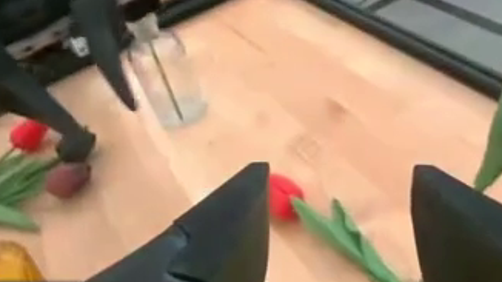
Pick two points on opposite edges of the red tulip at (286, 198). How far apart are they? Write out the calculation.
True size ≈ 3.5 cm
Endpoints: (286, 177), (286, 219)
Size in the image = 219 - 177 = 42 px
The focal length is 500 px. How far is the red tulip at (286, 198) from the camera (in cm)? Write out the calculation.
Depth = focal length * true size / size in the image = 500 * 3.5 / 42 = 41.7 cm
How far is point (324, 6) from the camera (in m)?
0.72
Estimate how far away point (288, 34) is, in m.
0.69
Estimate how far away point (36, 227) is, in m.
0.49
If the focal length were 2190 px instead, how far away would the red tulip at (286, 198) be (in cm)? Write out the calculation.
Depth = focal length * true size / size in the image = 2190 * 3.5 / 42 = 182.5 cm
